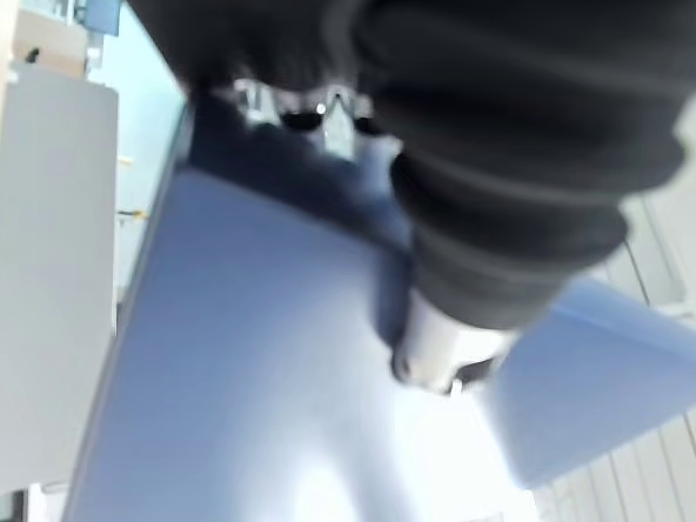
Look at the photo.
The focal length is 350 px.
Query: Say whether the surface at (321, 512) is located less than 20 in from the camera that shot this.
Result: Yes.
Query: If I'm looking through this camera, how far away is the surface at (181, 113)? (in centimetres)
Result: 9.0 cm.
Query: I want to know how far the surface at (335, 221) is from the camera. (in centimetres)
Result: 9.0 cm.
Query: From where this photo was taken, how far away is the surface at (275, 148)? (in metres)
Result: 0.093 m.
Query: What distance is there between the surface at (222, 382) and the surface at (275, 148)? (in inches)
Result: 3.2 in.
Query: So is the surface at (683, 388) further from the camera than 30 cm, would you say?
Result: No.
